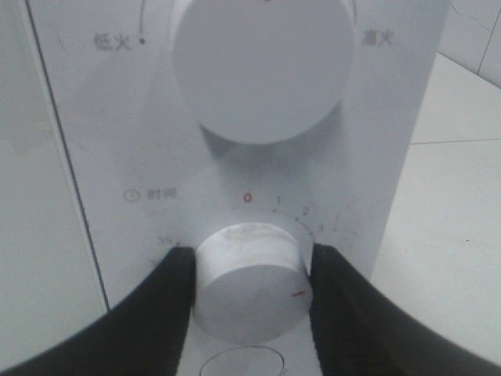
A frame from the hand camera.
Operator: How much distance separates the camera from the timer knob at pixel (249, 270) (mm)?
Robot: 109 millimeters, roughly.
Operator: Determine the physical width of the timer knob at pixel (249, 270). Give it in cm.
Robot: My estimate is 3.3 centimeters.
